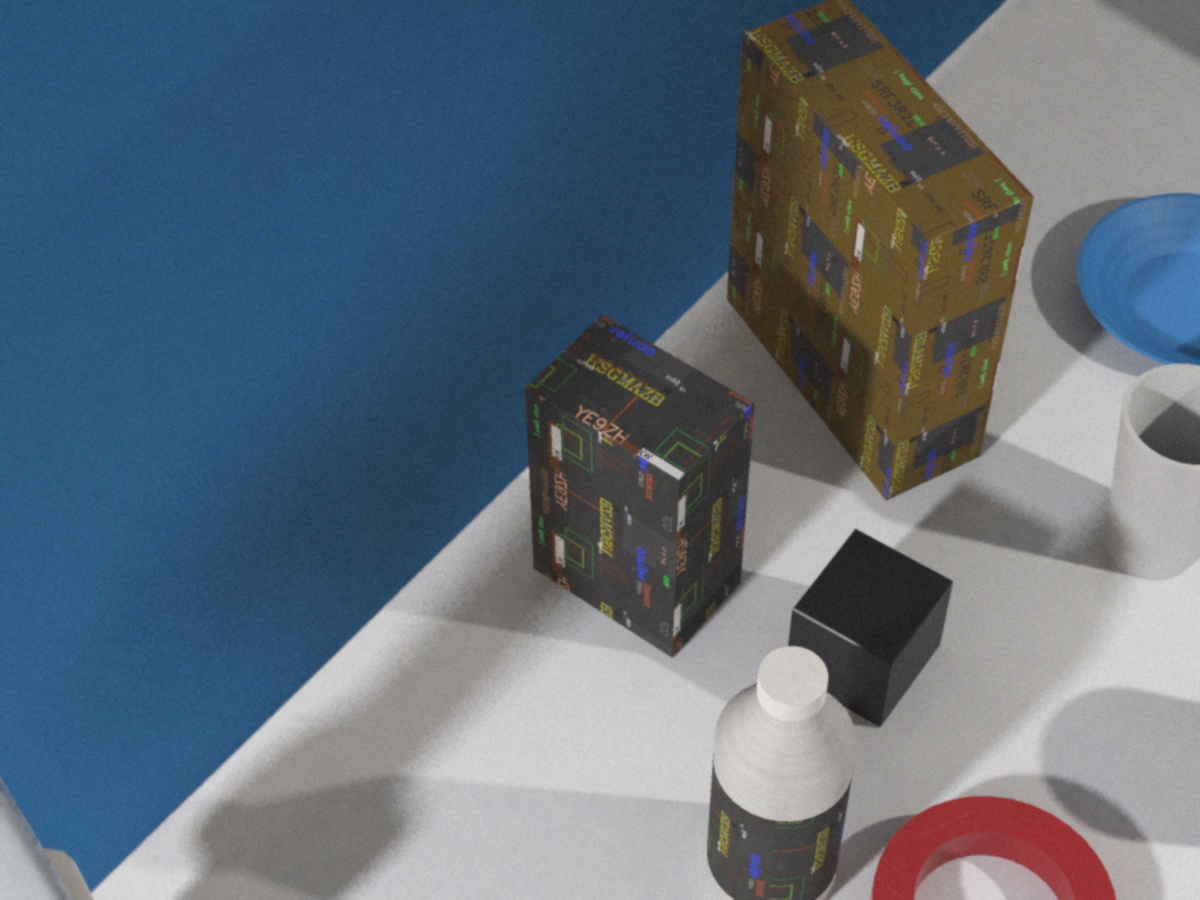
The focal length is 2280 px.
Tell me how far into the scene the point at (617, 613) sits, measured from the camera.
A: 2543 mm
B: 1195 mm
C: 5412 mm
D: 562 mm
B
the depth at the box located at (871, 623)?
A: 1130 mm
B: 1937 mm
A
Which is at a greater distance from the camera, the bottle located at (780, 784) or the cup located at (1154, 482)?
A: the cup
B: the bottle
A
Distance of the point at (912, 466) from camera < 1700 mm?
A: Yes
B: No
A
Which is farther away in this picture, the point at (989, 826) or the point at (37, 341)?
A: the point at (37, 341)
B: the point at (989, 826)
A
